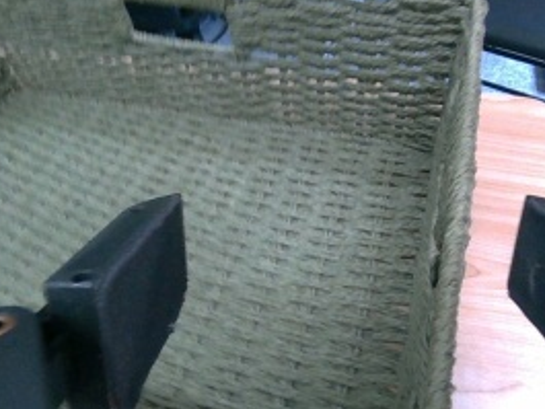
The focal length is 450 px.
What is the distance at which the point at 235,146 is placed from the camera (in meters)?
0.34

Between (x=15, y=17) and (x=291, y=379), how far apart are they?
0.34 meters

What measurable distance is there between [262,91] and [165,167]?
8.9cm

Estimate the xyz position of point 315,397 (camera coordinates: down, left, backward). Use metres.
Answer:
(0.092, -0.021, -0.211)

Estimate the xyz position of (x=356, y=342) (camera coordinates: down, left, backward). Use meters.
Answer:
(0.070, -0.043, -0.226)

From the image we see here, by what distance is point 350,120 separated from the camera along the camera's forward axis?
0.32 metres

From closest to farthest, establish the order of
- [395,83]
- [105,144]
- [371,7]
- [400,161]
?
[371,7], [395,83], [400,161], [105,144]

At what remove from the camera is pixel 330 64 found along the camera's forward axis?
0.29 meters

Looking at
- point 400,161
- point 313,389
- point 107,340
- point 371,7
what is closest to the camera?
point 107,340

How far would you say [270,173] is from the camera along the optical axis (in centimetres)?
31.7

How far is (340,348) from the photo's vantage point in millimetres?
225

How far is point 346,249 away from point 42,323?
0.700 feet

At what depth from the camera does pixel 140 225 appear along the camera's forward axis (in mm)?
86

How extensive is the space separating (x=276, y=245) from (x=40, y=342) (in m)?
0.21

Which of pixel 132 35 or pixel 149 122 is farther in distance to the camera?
pixel 149 122

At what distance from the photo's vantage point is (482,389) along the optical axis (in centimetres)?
20.5

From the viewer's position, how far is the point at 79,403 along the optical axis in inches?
2.82

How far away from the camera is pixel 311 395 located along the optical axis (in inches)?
8.32

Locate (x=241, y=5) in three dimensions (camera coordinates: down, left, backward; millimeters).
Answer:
(-124, 19, -279)

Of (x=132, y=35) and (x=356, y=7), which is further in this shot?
(x=132, y=35)

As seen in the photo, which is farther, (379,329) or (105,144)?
(105,144)

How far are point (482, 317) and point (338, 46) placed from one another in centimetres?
18.0

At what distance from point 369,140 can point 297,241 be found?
105 mm
